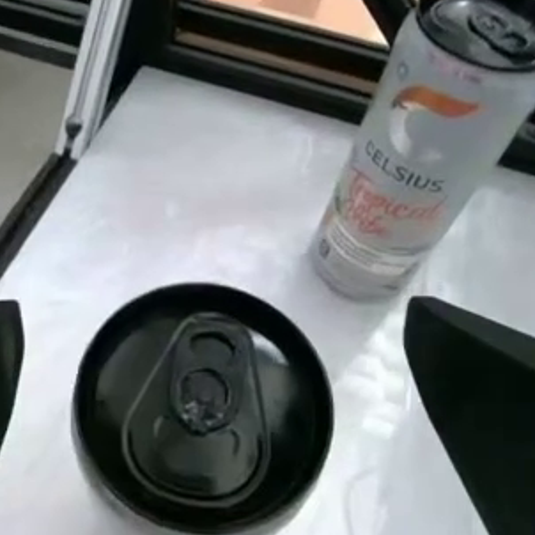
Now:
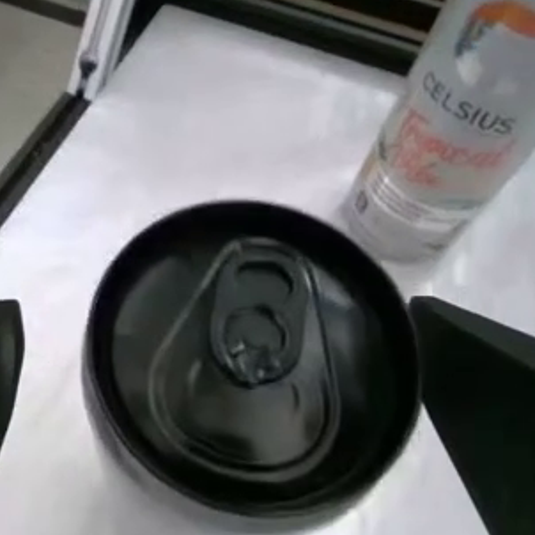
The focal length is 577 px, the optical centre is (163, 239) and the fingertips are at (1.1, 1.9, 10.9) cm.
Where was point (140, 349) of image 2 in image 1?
[116, 409]
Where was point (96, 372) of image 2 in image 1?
[82, 422]
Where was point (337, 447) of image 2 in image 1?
[267, 479]
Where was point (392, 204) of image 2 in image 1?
[349, 251]
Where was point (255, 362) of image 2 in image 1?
[204, 414]
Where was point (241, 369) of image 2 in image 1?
[193, 420]
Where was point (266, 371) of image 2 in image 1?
[212, 422]
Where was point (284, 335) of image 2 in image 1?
[227, 392]
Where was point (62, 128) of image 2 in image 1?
[51, 187]
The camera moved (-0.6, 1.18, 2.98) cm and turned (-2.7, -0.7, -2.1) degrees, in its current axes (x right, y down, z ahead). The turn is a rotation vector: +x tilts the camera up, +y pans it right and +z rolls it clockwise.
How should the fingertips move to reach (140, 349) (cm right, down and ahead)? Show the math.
In image 1: (116, 409)
Lens distortion: small
With the camera's turn undone = (116, 409) rotated by (2.7, 0.7, 2.1) degrees = (118, 378)
Disparity in y = 378 - 349 = 29 px
Pixels from centre = 378 - 239 = 139 px
Depth = (focal length · move down - pixels from centre · move ahead) / disparity = (577 · 1.18 - 139 · 2.98) / 29 = (680.86 - 414.22) / 29 = 266.64 / 29 = 9.2 cm
Right of the camera = (x - centre x) · depth / focal length = (140 - 163) · 9.2 / 577 = -0.4 cm
Down from the camera = (y - centre y) · depth / focal length = (349 - 239) · 9.2 / 577 = 1.8 cm
From the fingertips = (right, down, depth) - fingertips = (-0.4, 1.8, 9.2) - (1.1, 1.9, 10.9) = (-1.5, -0.1, -1.7) cm
Between the fingers? yes
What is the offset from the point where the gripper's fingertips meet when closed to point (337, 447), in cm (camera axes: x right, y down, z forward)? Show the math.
In image 1: (267, 479)
Lens distortion: small
With the camera's turn undone = (267, 479) rotated by (2.7, 0.7, 2.1) degrees = (264, 452)
Disparity in x = 264 - 337 = -73 px
Pixels from centre = 264 - 163 = 101 px
Depth = (focal length · move right - pixels from centre · move ahead) / disparity = (577 · (-0.6) - 101 · 2.98) / (-73) = (-346.2 - 300.98) / (-73) = -647.18 / (-73) = 8.9 cm
Right of the camera = (x - centre x) · depth / focal length = (337 - 163) · 8.9 / 577 = 2.7 cm
Down from the camera = (y - centre y) · depth / focal length = (447 - 239) · 8.9 / 577 = 3.2 cm
From the fingertips = (right, down, depth) - fingertips = (2.7, 3.2, 8.9) - (1.1, 1.9, 10.9) = (1.6, 1.3, -2.0) cm
Between the fingers? yes
